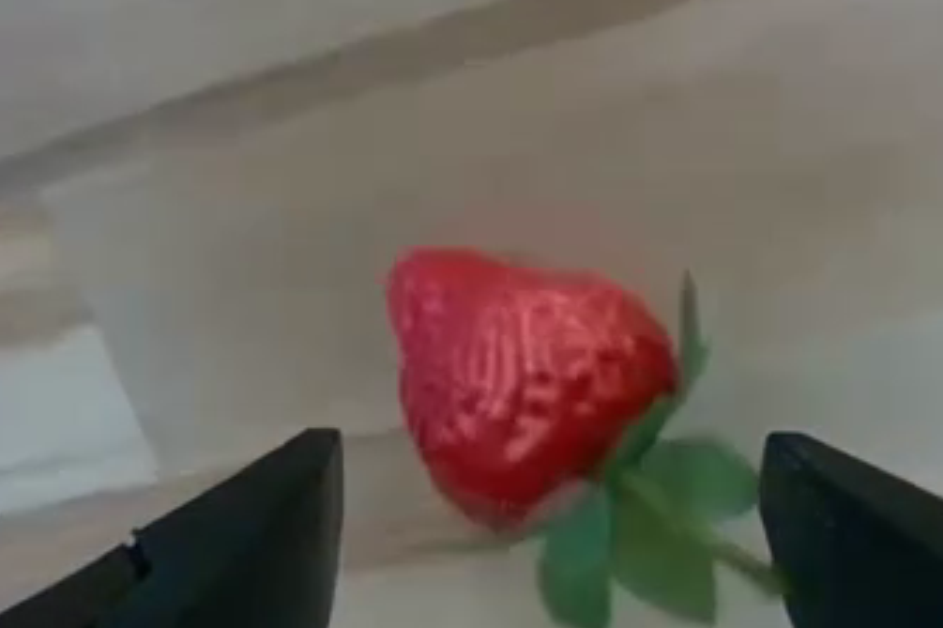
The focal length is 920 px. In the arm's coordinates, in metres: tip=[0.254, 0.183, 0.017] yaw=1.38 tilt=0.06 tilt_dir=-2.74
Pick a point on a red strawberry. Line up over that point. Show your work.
Red strawberry: at (522, 381)
Where the gripper would land: (556, 460)
Offset right in the image ~ -0.005 m
Offset up in the image ~ 0.010 m
Image right, in the arm's axes = (cos(yaw), sin(yaw)) = (cos(1.38), sin(1.38)) = (0.190, 0.982)
Image up, in the arm's axes = (-sin(yaw), cos(yaw)) = (-0.982, 0.190)
Move = offset right * image right + offset up * image up = -0.005 * (0.190, 0.982) + 0.010 * (-0.982, 0.190) = (-0.011, -0.003) m
Goal = tip + move = (0.254, 0.183) + (-0.011, -0.003) = (0.243, 0.180) m
Distance to move = sqrt((-0.011)**2 + (-0.003)**2) = 0.011 m
Already lined up (within 0.02 m)? 0.011 < 0.02, so yes
